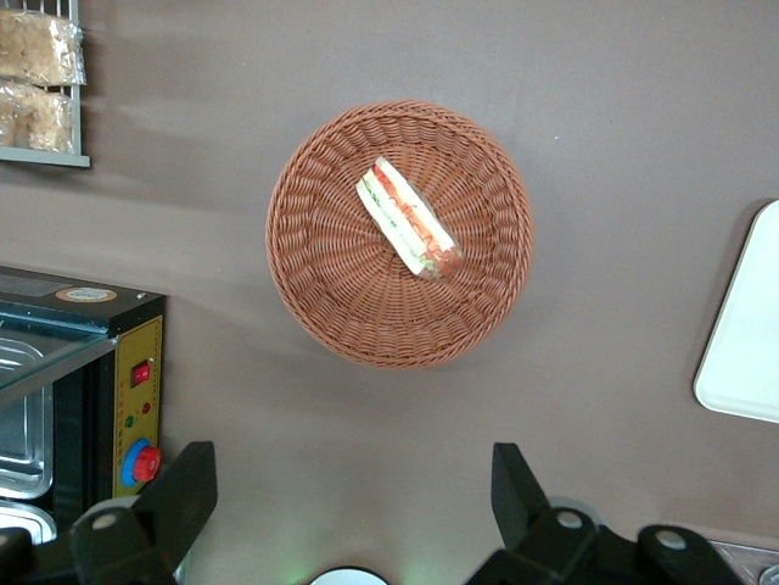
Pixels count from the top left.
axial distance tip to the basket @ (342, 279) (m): 0.422
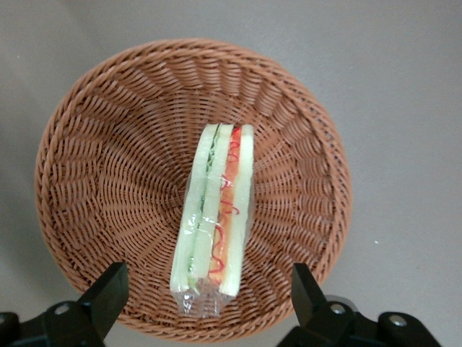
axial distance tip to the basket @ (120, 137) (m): 0.143
